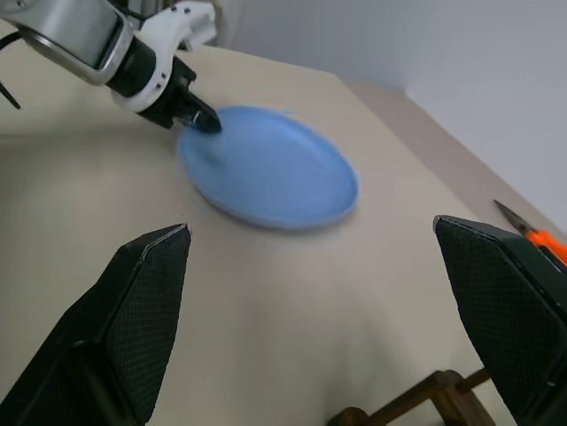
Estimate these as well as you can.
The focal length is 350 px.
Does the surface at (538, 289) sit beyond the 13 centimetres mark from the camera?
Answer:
no
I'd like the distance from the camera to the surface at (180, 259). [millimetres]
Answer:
Depth: 93 millimetres.
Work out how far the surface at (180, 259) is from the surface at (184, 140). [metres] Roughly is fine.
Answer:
Roughly 0.29 metres in a straight line.
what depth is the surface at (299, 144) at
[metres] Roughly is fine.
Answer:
Roughly 0.44 metres.
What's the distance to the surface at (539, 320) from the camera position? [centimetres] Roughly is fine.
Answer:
Its depth is about 6 centimetres.
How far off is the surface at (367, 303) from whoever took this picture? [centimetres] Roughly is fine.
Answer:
I'd estimate 30 centimetres.
